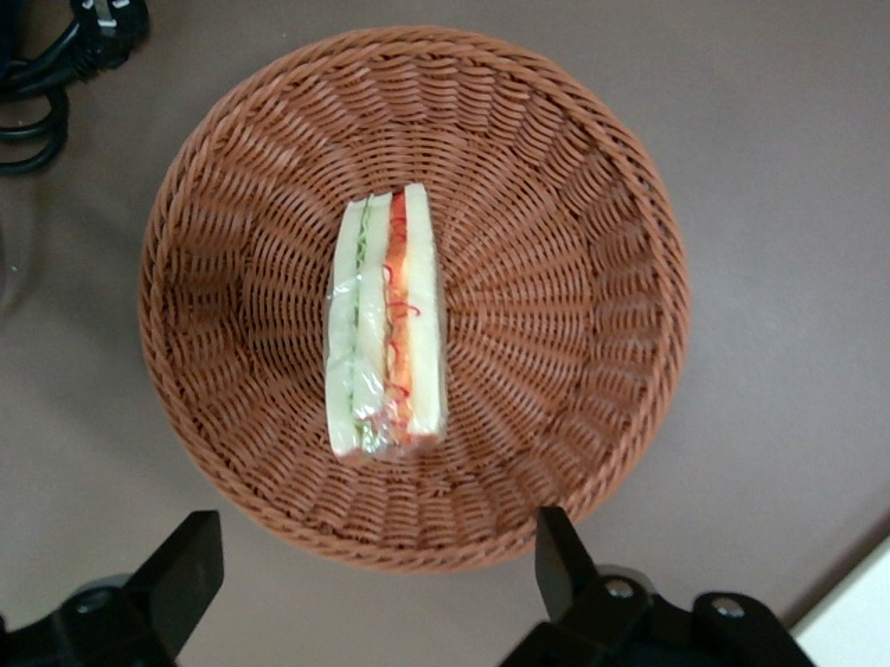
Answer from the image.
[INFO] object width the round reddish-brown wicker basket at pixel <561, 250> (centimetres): 29.0
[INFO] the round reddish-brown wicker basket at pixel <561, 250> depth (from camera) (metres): 0.317
